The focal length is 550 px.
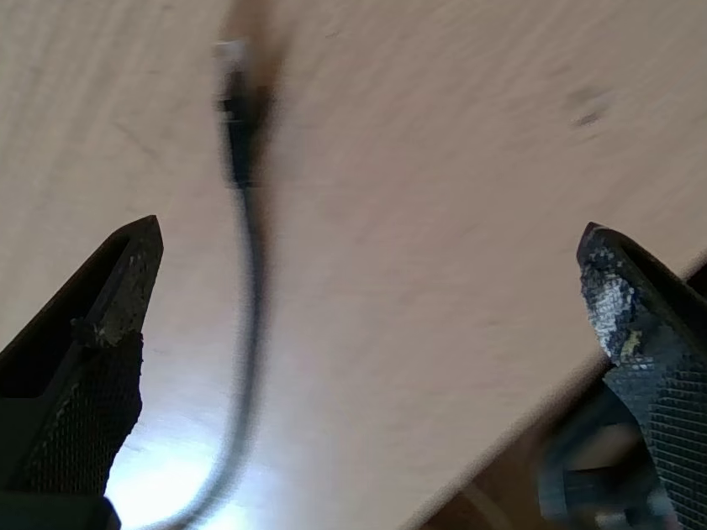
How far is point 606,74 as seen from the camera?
0.164 meters

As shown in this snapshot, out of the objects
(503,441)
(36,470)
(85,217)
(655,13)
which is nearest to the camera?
(36,470)

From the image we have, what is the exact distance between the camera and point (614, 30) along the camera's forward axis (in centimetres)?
15.9

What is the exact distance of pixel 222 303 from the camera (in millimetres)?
204

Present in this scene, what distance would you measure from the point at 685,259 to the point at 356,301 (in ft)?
0.372

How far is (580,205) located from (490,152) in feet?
0.117

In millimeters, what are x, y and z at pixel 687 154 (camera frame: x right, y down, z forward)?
(104, -35, 174)

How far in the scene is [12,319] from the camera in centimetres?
21.1

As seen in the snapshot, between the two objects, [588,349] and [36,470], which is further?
[588,349]

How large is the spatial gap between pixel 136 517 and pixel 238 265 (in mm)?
154

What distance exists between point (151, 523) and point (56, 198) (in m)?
0.169

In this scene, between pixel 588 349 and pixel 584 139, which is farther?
pixel 588 349

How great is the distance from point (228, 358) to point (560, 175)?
0.454 ft

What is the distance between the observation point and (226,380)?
0.221m

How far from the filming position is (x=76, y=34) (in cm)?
16.1

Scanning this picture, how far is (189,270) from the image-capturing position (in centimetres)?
19.8

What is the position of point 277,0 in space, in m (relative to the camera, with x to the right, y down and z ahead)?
(-0.022, -0.077, 0.156)

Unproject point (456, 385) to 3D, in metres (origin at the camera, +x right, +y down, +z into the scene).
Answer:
(0.040, 0.047, 0.218)

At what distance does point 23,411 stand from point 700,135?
0.625ft

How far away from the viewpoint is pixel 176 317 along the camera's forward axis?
0.681 ft

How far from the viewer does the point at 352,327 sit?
0.680ft

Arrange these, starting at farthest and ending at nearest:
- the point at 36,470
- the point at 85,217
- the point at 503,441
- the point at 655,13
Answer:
1. the point at 503,441
2. the point at 85,217
3. the point at 655,13
4. the point at 36,470
